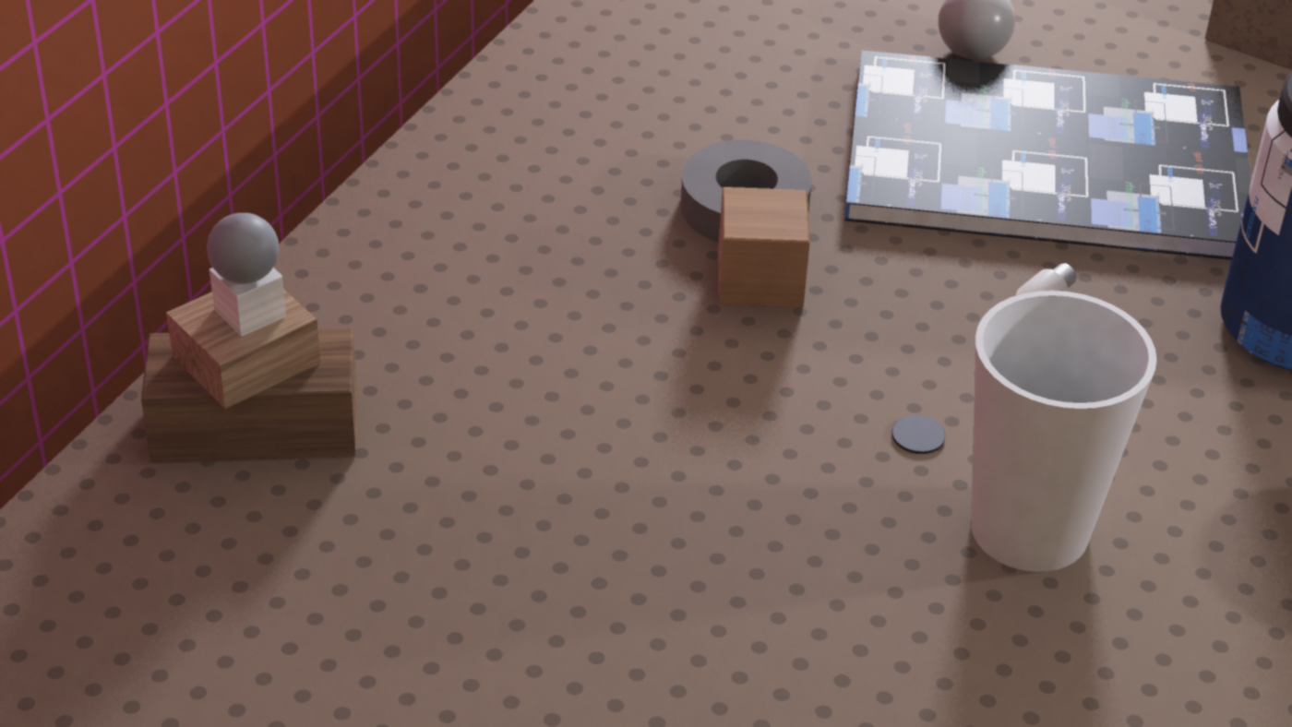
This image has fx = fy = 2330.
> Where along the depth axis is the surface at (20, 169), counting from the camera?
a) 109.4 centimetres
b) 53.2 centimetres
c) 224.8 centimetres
a)
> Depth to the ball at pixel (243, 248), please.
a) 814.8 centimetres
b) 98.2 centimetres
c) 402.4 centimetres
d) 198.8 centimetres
b)
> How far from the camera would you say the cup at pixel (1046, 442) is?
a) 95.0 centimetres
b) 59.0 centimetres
a)
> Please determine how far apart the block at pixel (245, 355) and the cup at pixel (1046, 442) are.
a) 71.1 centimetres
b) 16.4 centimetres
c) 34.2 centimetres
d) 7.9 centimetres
c)
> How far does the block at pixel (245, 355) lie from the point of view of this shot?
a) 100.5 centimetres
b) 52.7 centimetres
a)
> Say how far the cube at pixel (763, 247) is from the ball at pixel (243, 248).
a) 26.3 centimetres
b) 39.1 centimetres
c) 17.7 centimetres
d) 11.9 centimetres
a)
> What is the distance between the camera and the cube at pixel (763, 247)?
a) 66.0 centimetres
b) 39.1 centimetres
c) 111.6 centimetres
c)
